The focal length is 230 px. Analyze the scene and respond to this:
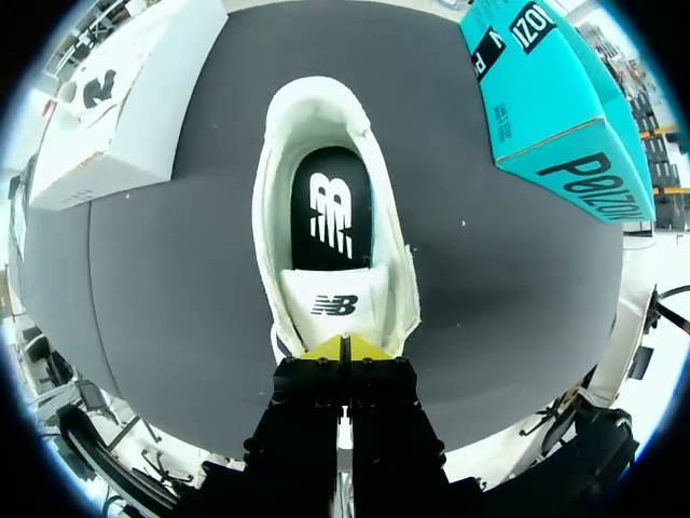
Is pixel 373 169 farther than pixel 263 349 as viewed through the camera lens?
No

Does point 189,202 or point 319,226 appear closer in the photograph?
point 319,226

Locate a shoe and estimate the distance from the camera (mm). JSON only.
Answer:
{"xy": [278, 183], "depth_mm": 128}

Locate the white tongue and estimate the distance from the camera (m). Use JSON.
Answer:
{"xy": [335, 305], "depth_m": 0.115}

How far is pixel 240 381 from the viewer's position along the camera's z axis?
201mm

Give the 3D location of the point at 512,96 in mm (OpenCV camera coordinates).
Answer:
(174, -166, 148)

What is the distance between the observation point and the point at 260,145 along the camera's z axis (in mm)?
189

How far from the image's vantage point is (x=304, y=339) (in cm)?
12.1

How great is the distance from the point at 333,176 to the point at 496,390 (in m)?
0.342

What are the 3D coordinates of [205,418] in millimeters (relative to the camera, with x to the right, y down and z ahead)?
(-189, 218, 201)

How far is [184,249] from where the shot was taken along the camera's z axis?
7.45 inches

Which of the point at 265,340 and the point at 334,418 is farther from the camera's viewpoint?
the point at 265,340

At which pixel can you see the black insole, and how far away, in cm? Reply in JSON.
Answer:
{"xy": [332, 210], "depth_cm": 15.6}

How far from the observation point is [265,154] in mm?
107

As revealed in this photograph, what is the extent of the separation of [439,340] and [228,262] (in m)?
0.225

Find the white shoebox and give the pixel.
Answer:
[120,120]

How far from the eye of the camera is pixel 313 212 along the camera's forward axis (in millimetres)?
157

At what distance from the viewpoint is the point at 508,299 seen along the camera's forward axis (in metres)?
0.221

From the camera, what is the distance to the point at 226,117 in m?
0.184

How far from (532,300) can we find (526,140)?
0.659 feet

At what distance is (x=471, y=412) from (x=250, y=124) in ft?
1.474
